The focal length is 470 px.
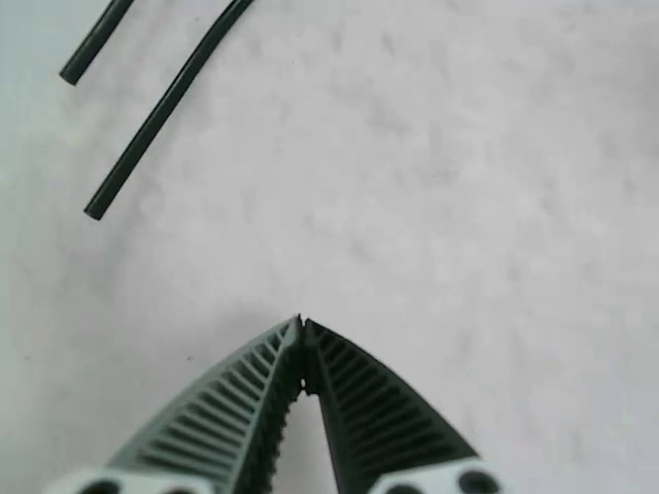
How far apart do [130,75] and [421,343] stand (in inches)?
4.71

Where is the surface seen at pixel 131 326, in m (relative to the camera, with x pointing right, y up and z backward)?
(-0.056, -0.026, -0.140)

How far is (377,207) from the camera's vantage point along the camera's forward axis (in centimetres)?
13.3

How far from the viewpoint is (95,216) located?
143 millimetres

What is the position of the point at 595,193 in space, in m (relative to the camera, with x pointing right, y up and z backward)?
(0.074, 0.012, -0.125)

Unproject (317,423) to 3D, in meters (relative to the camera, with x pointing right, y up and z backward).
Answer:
(0.000, -0.050, -0.127)

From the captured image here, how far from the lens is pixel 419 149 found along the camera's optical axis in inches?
5.23

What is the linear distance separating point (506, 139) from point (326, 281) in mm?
63

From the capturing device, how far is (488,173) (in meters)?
0.129

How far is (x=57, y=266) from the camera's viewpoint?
14.5 cm

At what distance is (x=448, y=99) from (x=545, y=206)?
4.0cm

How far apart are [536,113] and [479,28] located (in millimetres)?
29

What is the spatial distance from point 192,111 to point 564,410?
134 mm

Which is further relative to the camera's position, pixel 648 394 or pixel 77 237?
pixel 77 237

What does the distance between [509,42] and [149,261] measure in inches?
4.78

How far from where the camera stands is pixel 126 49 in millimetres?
149

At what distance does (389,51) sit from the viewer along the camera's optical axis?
136 mm

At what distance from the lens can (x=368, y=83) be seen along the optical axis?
13.7 centimetres

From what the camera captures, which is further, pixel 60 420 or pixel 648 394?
pixel 60 420

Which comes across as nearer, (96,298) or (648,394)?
(648,394)

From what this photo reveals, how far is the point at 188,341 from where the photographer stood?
0.448ft
